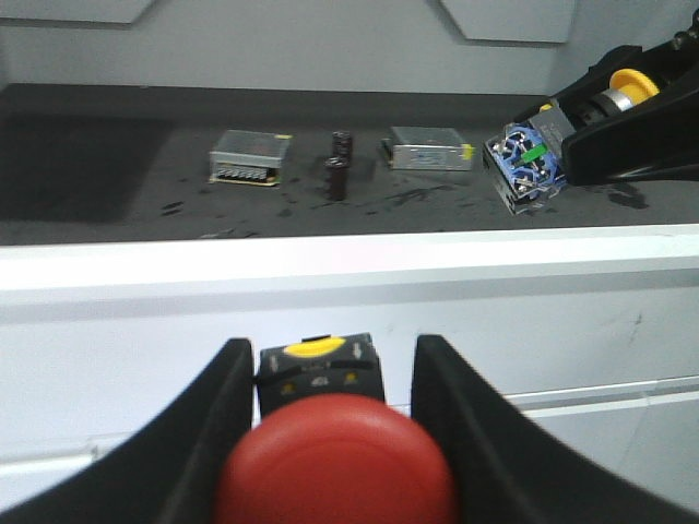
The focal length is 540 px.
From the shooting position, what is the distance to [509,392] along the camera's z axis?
2.243ft

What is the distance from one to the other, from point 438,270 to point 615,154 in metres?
0.321

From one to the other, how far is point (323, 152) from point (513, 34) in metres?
0.739

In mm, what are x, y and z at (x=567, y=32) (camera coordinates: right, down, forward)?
(513, -453, 1192)

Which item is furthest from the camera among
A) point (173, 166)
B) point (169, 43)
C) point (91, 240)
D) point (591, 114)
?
point (169, 43)

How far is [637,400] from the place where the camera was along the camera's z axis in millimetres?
754

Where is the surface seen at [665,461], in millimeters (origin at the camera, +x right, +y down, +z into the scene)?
(528, 354, 861)

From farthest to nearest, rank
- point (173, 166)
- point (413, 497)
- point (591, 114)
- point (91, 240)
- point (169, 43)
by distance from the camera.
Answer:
point (169, 43)
point (173, 166)
point (91, 240)
point (591, 114)
point (413, 497)

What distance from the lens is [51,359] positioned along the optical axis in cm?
53.5

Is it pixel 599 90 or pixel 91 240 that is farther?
pixel 91 240

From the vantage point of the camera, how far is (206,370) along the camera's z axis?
0.108 meters

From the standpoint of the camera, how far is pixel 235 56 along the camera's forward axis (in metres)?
1.169

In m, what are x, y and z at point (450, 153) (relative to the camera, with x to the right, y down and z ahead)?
(0.178, -0.129, 0.821)

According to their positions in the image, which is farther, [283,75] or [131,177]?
[283,75]

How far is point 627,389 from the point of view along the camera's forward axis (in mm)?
738

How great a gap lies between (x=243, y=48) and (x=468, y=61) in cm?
53.4

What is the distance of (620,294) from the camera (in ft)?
2.107

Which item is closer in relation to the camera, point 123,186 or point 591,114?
point 591,114

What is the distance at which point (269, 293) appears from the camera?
0.528m

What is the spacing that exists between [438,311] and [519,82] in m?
0.930

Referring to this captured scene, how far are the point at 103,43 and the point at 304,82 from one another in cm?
42.0

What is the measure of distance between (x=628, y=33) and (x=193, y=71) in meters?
0.871

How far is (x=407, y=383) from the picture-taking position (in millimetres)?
569
